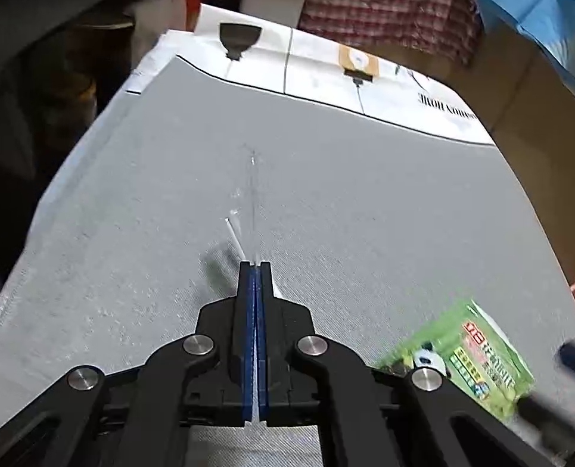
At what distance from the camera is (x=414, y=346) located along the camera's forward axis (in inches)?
8.85

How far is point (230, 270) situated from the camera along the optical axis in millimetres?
226

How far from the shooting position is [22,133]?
0.323 metres

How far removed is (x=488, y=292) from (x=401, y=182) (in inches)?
5.17

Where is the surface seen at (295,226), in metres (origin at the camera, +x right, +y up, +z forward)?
(0.006, 0.005, 0.265)

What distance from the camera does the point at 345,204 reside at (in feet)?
0.967

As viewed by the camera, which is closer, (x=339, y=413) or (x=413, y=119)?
(x=339, y=413)

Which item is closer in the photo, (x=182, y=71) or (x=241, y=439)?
(x=241, y=439)

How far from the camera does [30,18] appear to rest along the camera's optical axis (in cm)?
13.2

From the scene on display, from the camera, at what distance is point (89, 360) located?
0.531ft

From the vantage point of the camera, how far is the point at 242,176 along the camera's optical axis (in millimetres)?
283

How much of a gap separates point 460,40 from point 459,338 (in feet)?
3.803

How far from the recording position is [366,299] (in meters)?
0.241

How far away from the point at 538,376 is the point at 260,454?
22.1cm

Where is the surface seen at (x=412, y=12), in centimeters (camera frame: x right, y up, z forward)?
(42.8, 70.0, 98.9)

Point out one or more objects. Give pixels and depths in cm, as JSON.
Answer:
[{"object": "wrapper", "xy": [249, 205], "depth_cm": 26.5}]

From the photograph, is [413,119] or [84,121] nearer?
[84,121]

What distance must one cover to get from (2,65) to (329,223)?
0.787 ft
